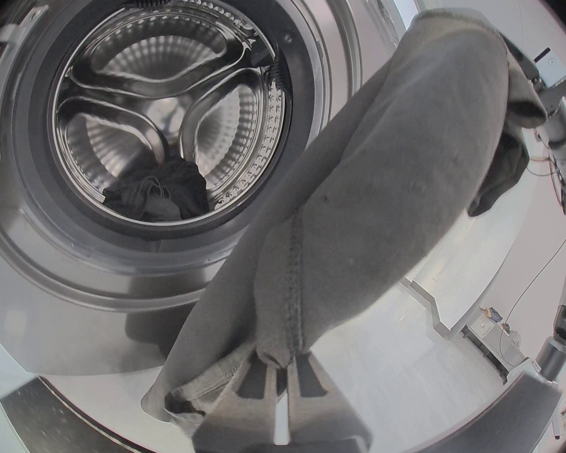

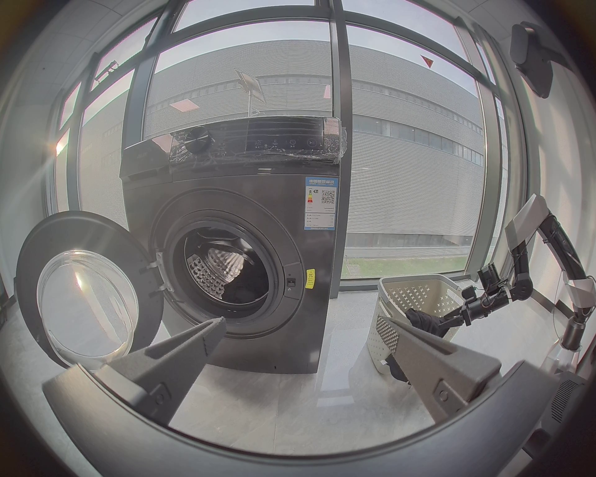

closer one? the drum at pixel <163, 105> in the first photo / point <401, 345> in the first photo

drum at pixel <163, 105> in the first photo

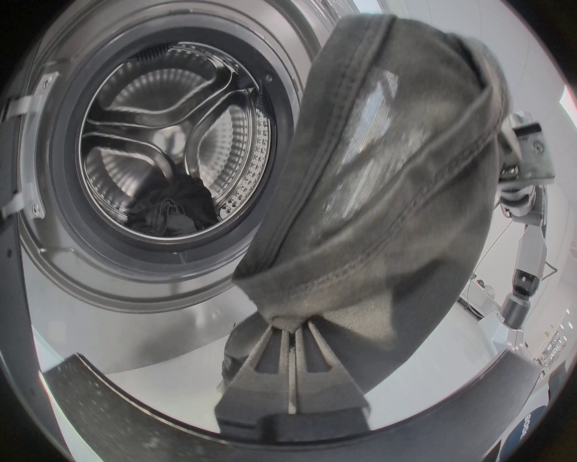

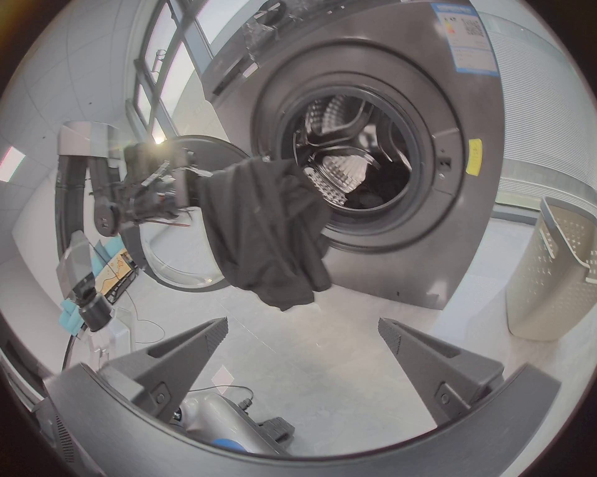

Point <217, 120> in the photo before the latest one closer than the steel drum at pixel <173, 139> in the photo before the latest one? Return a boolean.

False

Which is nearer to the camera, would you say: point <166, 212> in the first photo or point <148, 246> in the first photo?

point <148, 246> in the first photo

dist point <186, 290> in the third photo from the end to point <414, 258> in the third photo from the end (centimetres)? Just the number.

139.3

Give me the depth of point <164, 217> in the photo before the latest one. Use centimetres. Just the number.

24.2

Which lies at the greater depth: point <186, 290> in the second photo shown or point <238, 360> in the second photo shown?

point <238, 360> in the second photo shown

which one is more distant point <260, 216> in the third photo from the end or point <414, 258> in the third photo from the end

point <414, 258> in the third photo from the end

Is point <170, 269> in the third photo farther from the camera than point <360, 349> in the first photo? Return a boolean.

False

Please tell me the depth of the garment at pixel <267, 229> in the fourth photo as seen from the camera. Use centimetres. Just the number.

20.1

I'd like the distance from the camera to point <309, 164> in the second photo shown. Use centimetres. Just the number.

29.6

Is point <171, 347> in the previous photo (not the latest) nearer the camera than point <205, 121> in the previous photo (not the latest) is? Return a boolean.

True

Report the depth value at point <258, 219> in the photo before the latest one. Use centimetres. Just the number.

27.6

